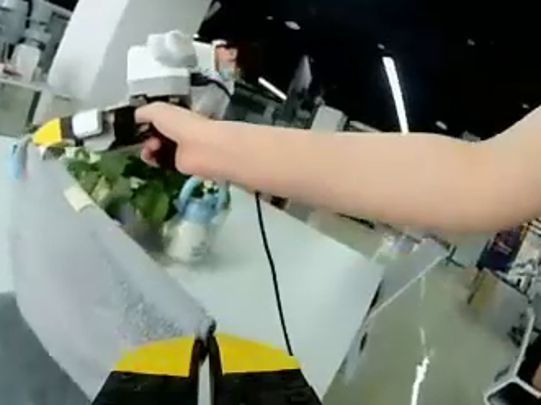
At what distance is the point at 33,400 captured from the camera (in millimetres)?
245

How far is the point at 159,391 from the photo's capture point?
7.6cm

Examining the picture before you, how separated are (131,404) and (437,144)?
10.20 inches

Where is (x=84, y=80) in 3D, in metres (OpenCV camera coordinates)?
(-1.804, -1.190, 2.886)

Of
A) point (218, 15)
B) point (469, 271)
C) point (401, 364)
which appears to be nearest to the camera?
point (401, 364)

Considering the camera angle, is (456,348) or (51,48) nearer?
(456,348)

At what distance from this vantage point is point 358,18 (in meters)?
3.384

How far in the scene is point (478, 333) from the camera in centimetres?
385.8

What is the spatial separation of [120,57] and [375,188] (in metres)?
3.417

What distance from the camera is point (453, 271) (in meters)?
5.795

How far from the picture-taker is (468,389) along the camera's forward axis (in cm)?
234.9

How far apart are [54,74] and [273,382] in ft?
13.679

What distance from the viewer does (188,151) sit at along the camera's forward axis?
0.993ft

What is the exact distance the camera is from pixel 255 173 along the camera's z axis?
286mm

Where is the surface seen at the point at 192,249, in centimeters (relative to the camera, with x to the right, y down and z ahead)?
(-17.0, 10.3, 73.9)

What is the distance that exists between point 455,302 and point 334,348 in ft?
17.409

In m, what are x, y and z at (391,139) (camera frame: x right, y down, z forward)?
(0.097, -0.048, 0.260)

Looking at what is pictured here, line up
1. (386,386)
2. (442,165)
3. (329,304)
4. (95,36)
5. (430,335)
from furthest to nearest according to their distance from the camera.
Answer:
(430,335) > (95,36) > (386,386) > (329,304) > (442,165)

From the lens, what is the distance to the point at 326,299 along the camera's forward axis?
0.920 m

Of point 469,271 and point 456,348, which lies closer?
point 456,348

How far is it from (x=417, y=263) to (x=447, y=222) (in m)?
0.947

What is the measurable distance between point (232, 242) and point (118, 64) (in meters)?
2.801
